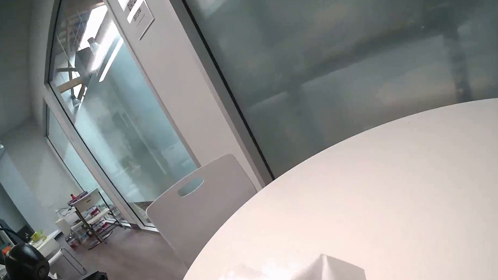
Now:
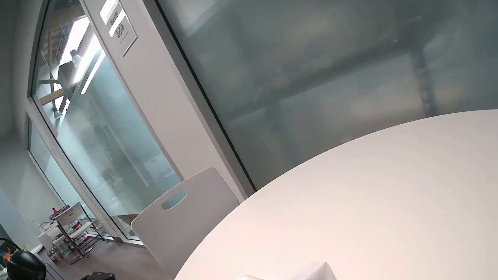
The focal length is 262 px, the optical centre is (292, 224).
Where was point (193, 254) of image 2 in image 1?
[209, 242]
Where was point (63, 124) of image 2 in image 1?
[80, 111]
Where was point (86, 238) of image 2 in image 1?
[104, 225]
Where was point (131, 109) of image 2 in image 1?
[149, 96]
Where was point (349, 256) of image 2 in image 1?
[377, 248]
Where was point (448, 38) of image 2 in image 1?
[479, 23]
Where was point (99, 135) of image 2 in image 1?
[117, 122]
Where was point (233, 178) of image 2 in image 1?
[251, 166]
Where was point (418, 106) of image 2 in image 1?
[447, 93]
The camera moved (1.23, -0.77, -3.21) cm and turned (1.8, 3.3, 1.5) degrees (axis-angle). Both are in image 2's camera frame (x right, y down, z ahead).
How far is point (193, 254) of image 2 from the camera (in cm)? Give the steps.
Match in image 1: (209, 242)
Lens distortion: small
Without the rotation = (209, 242) rotated by (-1.8, -3.3, -1.5) degrees = (192, 253)
Parallax in x = 192 - 193 = -1 px, too small to triangulate
Estimated depth ≈ 62.6 cm
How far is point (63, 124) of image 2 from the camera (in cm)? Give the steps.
Match in image 1: (80, 111)
Lens distortion: too large to triangulate
Estimated depth ≈ 265.6 cm
